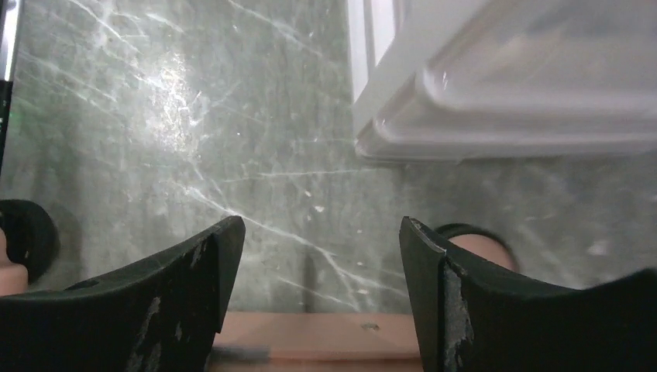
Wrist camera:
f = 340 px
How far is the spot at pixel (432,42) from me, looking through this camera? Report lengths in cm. 9.8
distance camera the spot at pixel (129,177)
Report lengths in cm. 22.4
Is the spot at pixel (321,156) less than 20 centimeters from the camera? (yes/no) No.
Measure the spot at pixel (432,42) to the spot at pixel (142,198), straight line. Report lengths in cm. 20.8
